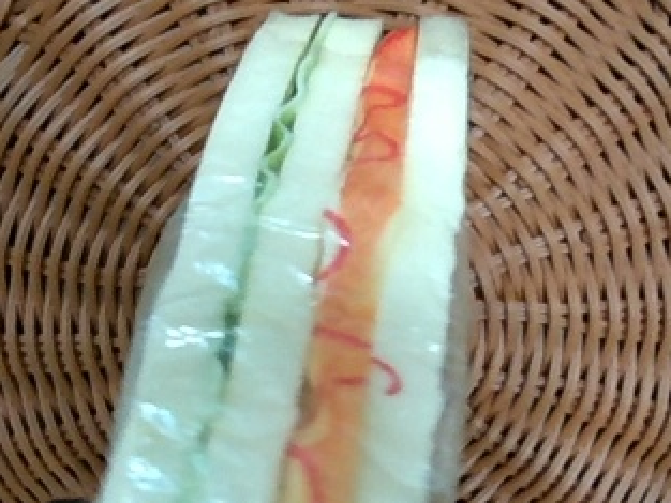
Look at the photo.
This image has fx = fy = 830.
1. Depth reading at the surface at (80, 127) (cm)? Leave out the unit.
20.8
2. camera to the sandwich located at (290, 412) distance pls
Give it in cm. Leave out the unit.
13.5
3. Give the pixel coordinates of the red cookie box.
No red cookie box in this image
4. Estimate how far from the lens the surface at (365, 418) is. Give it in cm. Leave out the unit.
13.6
